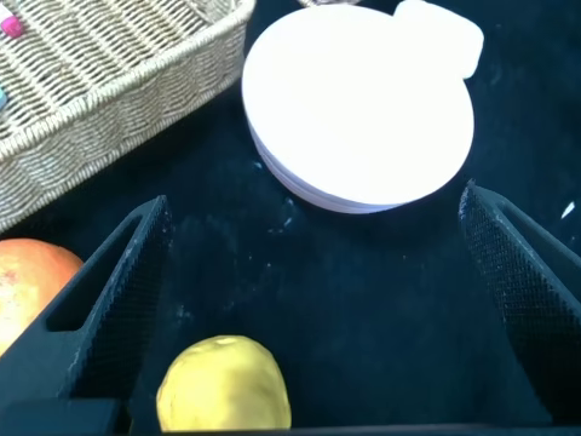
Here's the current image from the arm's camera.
Q1. Relative to the camera, is the spot at pixel (569, 223) nearer than the bowl located at (358, 115)? Reply YES or NO.
A1. NO.

Q2. Tell me the distance between the camera and the pear located at (222, 386). (Unit: centimeters)
A2. 18.0

Q3. So how far away from us is the spot at pixel (271, 61) in this picture, in centimeters?
A3. 25.0

